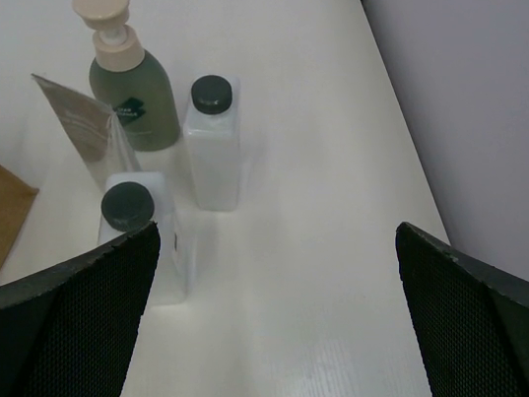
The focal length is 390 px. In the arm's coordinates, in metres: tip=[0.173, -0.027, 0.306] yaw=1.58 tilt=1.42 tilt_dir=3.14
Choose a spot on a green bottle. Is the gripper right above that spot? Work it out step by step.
Green bottle: pixel (128, 79)
Where the gripper would land: (251, 341)
Error right in the image ≈ -0.141 m
Error up in the image ≈ 0.227 m
Image right, in the arm's axes = (cos(yaw), sin(yaw)) = (cos(1.58), sin(1.58)) = (-0.009, 1.000)
Image up, in the arm's axes = (-sin(yaw), cos(yaw)) = (-1.000, -0.009)
Move = error right · image right + error up · image up = -0.141 · (-0.009, 1.000) + 0.227 · (-1.000, -0.009) = (-0.226, -0.143) m
New position = tip + move = (0.173, -0.027) + (-0.226, -0.143) = (-0.053, -0.170) m
Distance to move = √((-0.226)² + (-0.143)²) = 0.267 m
Lined up (within 0.02 m)? 0.267 ≥ 0.02, so no
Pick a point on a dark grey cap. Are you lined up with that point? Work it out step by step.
Dark grey cap: pixel (211, 92)
Where the gripper would land: (251, 341)
Error right in the image ≈ -0.048 m
Error up in the image ≈ 0.173 m
Image right, in the arm's axes = (cos(yaw), sin(yaw)) = (cos(1.58), sin(1.58)) = (-0.009, 1.000)
Image up, in the arm's axes = (-sin(yaw), cos(yaw)) = (-1.000, -0.009)
Move = error right · image right + error up · image up = -0.048 · (-0.009, 1.000) + 0.173 · (-1.000, -0.009) = (-0.173, -0.050) m
New position = tip + move = (0.173, -0.027) + (-0.173, -0.050) = (0.000, -0.077) m
Distance to move = √((-0.173)² + (-0.050)²) = 0.180 m
Lined up (within 0.02 m)? 0.180 ≥ 0.02, so no
